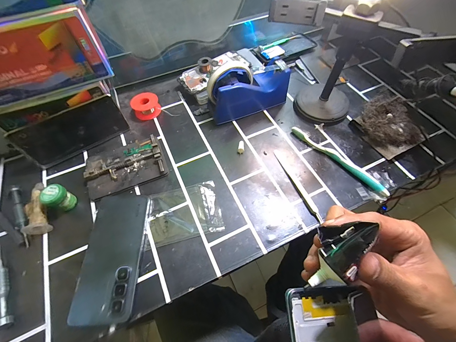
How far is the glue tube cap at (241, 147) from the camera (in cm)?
38.5
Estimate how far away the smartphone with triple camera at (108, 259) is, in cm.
29.4
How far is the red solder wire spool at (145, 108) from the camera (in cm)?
43.0
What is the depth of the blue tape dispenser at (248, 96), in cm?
40.3
